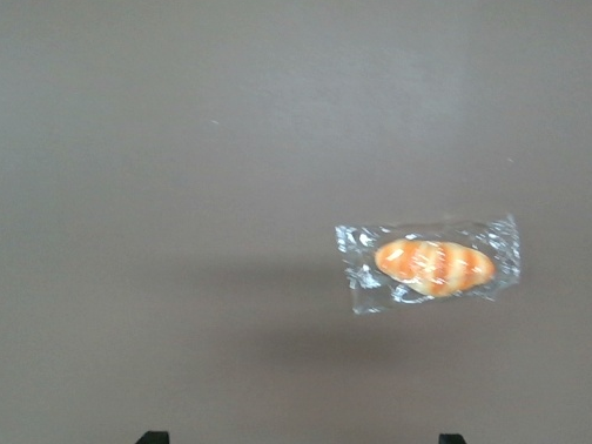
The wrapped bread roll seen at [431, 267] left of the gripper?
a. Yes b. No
b. No
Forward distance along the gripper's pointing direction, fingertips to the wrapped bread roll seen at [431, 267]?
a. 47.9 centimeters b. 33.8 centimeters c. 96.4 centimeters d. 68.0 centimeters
b. 33.8 centimeters
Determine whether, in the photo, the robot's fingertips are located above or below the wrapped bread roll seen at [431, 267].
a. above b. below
b. below
